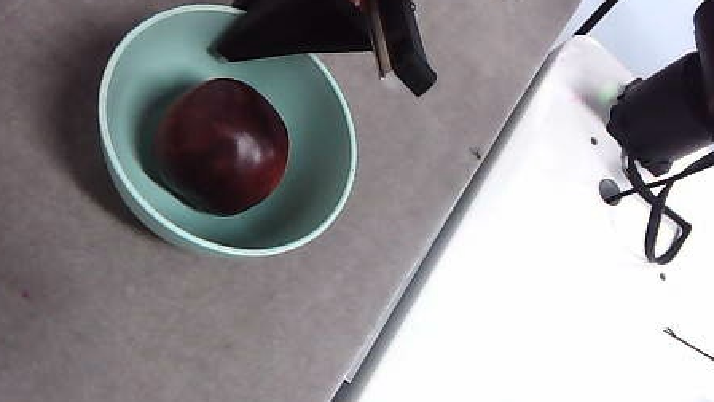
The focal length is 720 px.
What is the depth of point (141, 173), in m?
0.349
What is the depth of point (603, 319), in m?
0.468
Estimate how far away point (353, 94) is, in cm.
42.6
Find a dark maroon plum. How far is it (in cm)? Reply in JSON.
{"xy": [220, 139], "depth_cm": 31.4}
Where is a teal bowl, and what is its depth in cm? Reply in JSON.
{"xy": [168, 56], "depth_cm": 34.4}
